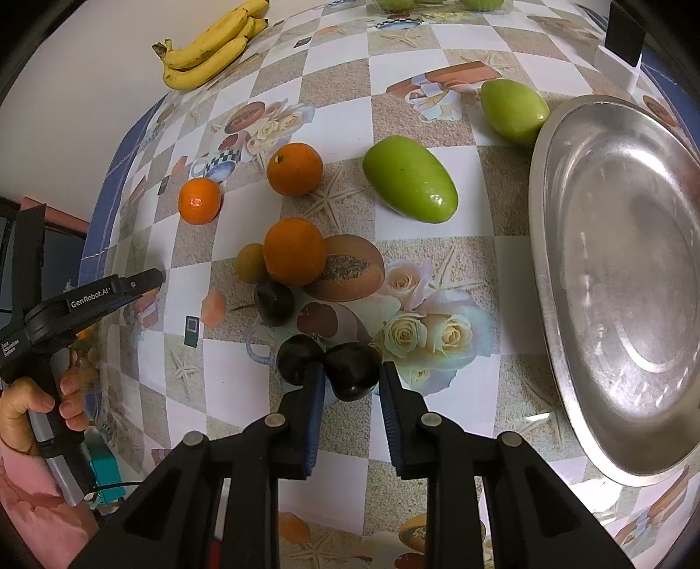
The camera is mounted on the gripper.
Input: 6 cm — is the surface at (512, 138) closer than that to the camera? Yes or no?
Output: No.
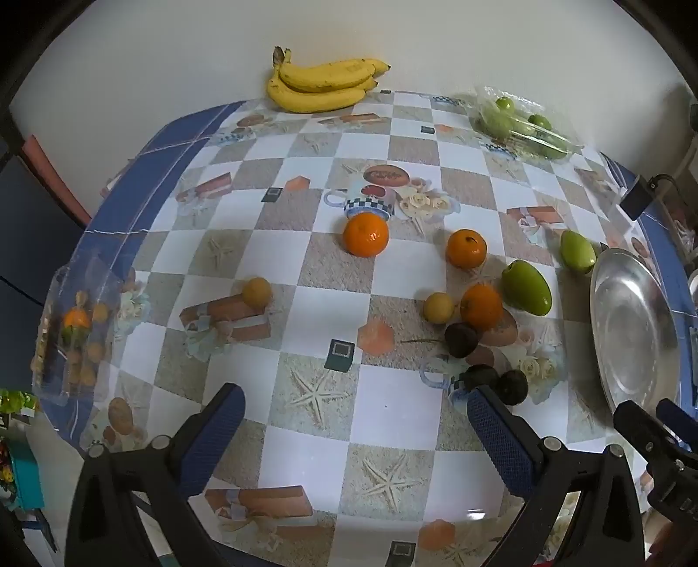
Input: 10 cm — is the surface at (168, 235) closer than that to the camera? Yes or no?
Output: No.
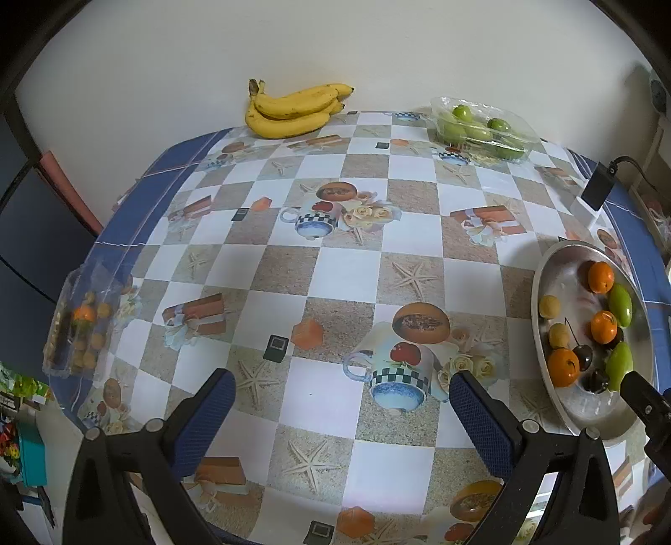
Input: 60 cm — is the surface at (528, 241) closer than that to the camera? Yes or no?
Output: Yes.
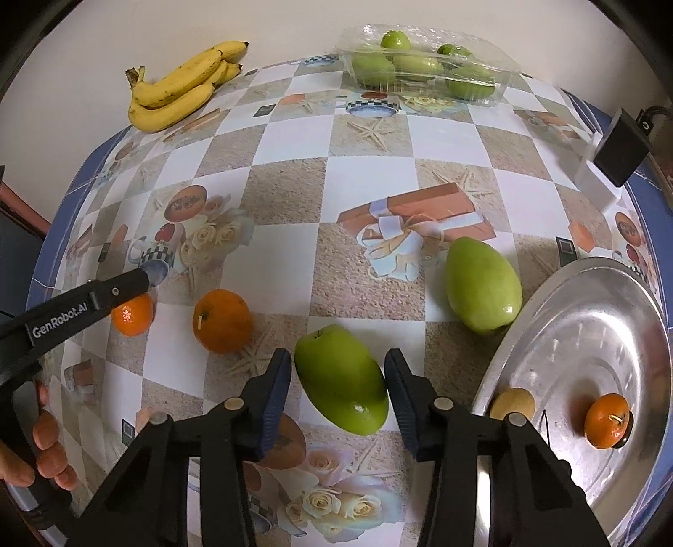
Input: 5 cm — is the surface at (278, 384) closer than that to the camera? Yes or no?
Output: No.
